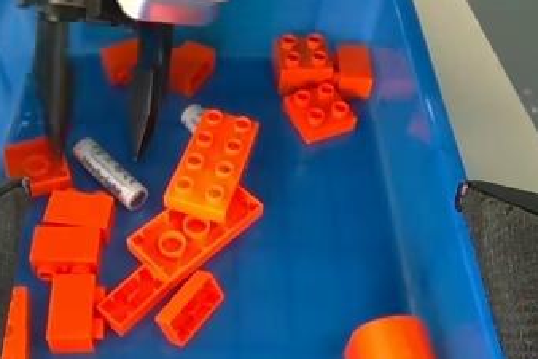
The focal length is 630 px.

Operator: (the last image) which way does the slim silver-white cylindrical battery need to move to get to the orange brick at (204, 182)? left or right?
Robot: Right
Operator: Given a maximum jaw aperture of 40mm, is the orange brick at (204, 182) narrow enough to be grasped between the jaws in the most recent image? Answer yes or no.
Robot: Yes
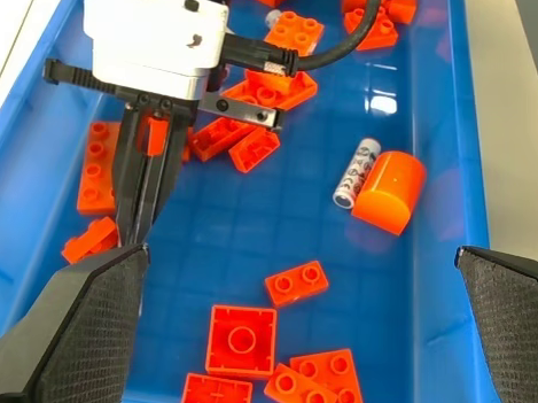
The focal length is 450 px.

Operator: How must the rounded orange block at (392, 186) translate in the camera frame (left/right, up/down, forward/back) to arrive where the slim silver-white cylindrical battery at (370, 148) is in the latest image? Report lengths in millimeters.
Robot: Left 4mm; up 26mm; forward 33mm
